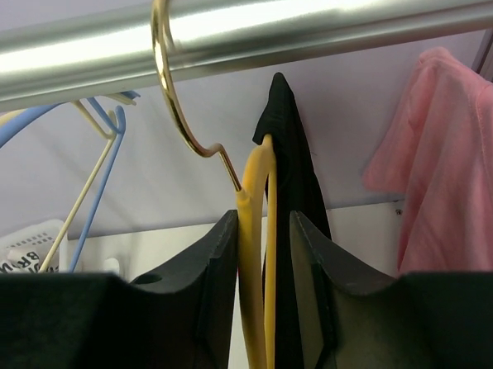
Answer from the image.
<question>Sideways direction to move the gripper toward the gold hook seen at (160, 32)?</question>
<answer>Left.</answer>
<question>To be horizontally centred in the wrist-camera photo, does the cloth seen at (436, 156) need to move right or left?</question>
<answer>Left.</answer>
<question>camera-relative depth of the cloth seen at (436, 156) versus the gold hook seen at (160, 32): closer or farther?</question>
<answer>Farther.</answer>
<question>Which direction in the image, down or up, should the gold hook seen at (160, 32) be moved toward the cloth seen at (436, 156)?</question>
<answer>Down.</answer>
